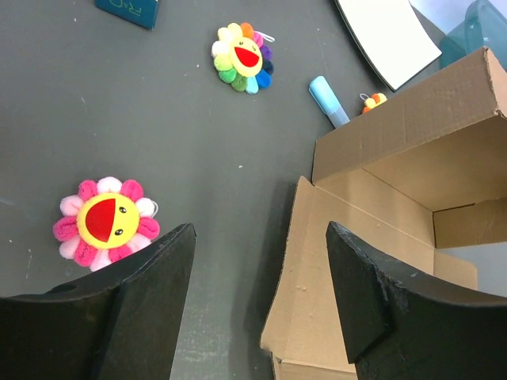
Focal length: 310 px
Prompt: The gripper needs to line up with the box at <380, 206>; what side-to-side move does that take? Tell me briefly.
Response: My estimate is 16.2 centimeters right.

Prompt: From the tips of the fingers, how far forward along the approach axis is the blue tube at <326, 100>? Tell me briefly.
Response: 24.3 centimeters or so.

Prompt: The blue tube at <326, 100> sits on which side of the fingers, left or right? Tell me briefly.
Response: It's right for the blue tube at <326, 100>.

Prompt: With respect to the gripper, is the pink flower plush at <105, 222> located on the left or on the right? Tell me briefly.
Response: That's left.

Prompt: Estimate how much forward motion is left before the fingertips come level with the box at <380, 206>. Tell me briefly.
Response: Looks like 17.0 centimeters.

Prompt: The pink flower plush at <105, 222>: how far in front of the fingers, along the direction the hand points? Tell me briefly.
Response: Around 3.7 centimeters to go.

